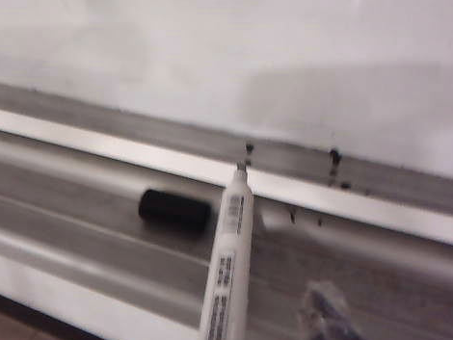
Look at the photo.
Of two statements, 'the tray seen at <3, 170> is left of the centre' and 'the tray seen at <3, 170> is right of the centre', which is true, the first or the second?
the first
After a vertical flip (top swapped with bottom), which half of the image would the part of the tray seen at <3, 170> be in, right or left?
left
